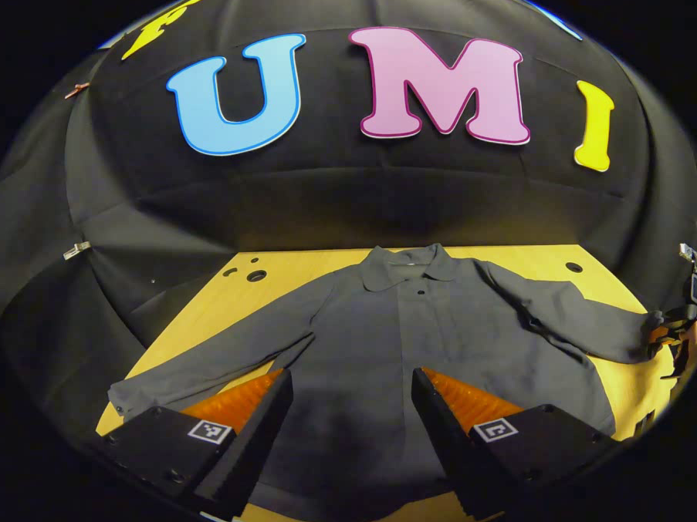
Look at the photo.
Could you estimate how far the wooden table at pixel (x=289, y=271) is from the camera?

573 millimetres

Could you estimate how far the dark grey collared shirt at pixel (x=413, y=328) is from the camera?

374 millimetres

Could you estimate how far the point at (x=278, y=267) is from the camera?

598 millimetres

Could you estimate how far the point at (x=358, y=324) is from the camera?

401 millimetres

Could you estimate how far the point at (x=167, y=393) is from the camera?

252 millimetres

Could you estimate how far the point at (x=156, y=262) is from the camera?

587 millimetres

